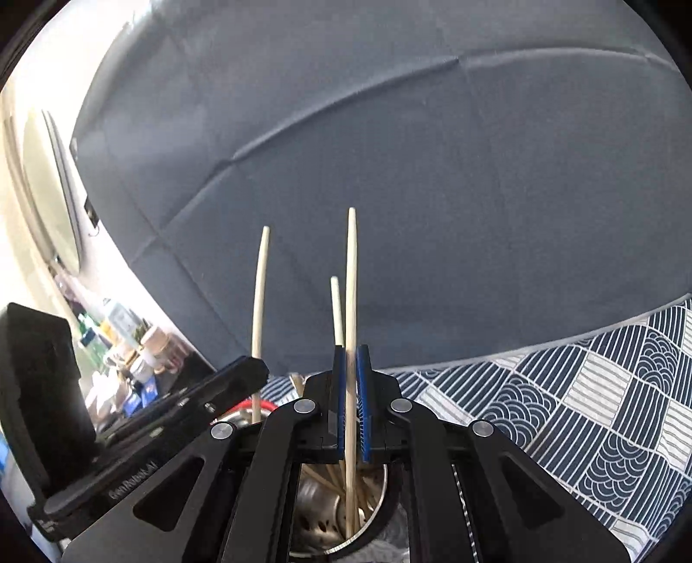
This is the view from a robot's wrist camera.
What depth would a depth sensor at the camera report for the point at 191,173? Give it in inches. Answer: About 9.0 inches.
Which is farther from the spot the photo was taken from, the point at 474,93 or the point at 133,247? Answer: The point at 133,247.
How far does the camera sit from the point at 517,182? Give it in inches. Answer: About 6.4 inches.
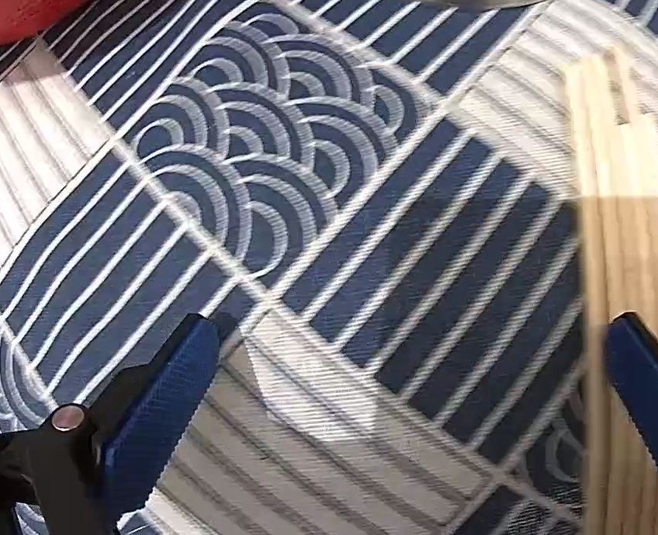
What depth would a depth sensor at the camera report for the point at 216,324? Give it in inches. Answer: About 5.0 inches.
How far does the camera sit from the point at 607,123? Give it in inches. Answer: About 4.8 inches.
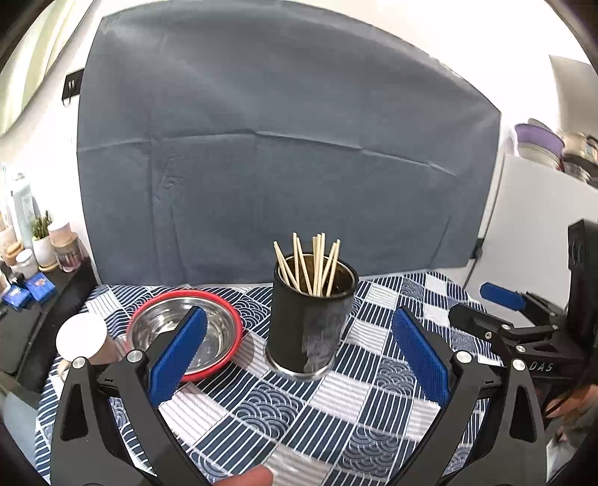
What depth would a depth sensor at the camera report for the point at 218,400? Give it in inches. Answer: About 9.7 inches.
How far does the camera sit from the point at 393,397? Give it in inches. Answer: About 10.7 inches.
